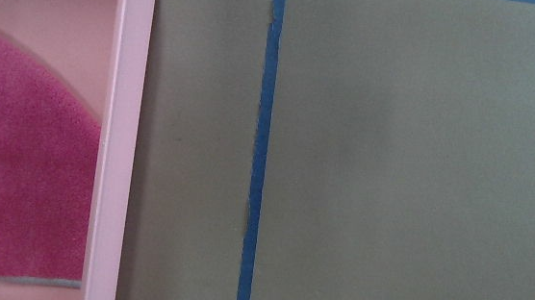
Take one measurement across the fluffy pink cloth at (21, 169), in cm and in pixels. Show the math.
True size ~ 16.6 cm
Edge pixels: (21, 51), (21, 276)
Size in the image = 276 - 51 = 225 px
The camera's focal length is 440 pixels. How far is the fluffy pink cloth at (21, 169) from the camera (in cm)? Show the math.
Depth = focal length * true size / size in the image = 440 * 16.6 / 225 = 32.5 cm
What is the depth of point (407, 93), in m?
0.338
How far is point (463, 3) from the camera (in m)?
0.336
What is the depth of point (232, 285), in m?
0.340
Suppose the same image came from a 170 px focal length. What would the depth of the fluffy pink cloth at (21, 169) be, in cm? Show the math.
Depth = focal length * true size / size in the image = 170 * 16.6 / 225 = 12.5 cm
